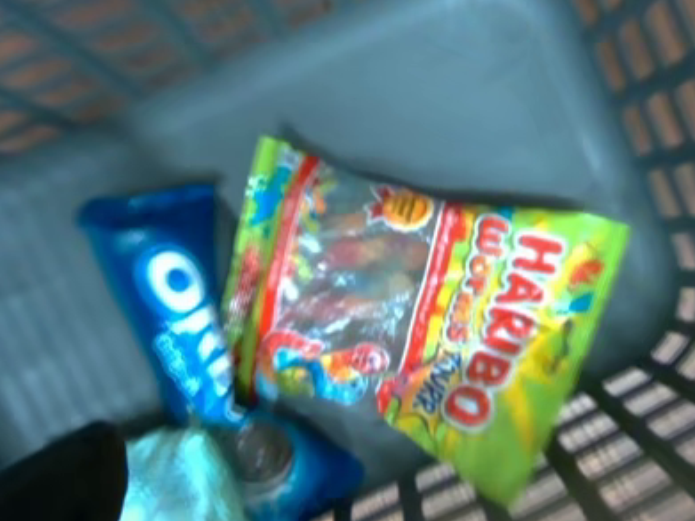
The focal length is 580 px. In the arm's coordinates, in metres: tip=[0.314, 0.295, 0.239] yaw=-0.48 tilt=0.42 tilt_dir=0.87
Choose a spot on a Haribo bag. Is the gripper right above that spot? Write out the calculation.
Haribo bag: pixel (415, 303)
Spot straight below the gripper: (374, 302)
Error right in the image ≈ 0.019 m
Error up in the image ≈ 0.000 m
Image right, in the arm's axes = (cos(yaw), sin(yaw)) = (cos(-0.48), sin(-0.48)) = (0.887, -0.462)
Image up, in the arm's axes = (-sin(yaw), cos(yaw)) = (0.462, 0.887)
Move = error right × image right + error up × image up = 0.019 × (0.887, -0.462) + 0.000 × (0.462, 0.887) = (0.017, -0.009) m
Target = tip + move = (0.314, 0.295) + (0.017, -0.009) = (0.331, 0.286) m
Length of the move = √(0.017² + (-0.009)²) = 0.019 m
Lined up (within 0.02 m)? 0.019 < 0.02, so yes
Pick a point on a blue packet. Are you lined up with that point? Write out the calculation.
Blue packet: pixel (150, 230)
Spot straight below the gripper: (374, 302)
Error right in the image ≈ -0.105 m
Error up in the image ≈ 0.035 m
Image right, in the arm's axes = (cos(yaw), sin(yaw)) = (cos(-0.48), sin(-0.48)) = (0.887, -0.462)
Image up, in the arm's axes = (-sin(yaw), cos(yaw)) = (0.462, 0.887)
Move = error right × image right + error up × image up = -0.105 × (0.887, -0.462) + 0.035 × (0.462, 0.887) = (-0.077, 0.080) m
Target = tip + move = (0.314, 0.295) + (-0.077, 0.080) = (0.237, 0.375) m
Length of the move = √((-0.077)² + 0.080²) = 0.111 m
Lined up (within 0.02 m)? 0.111 ≥ 0.02, so no
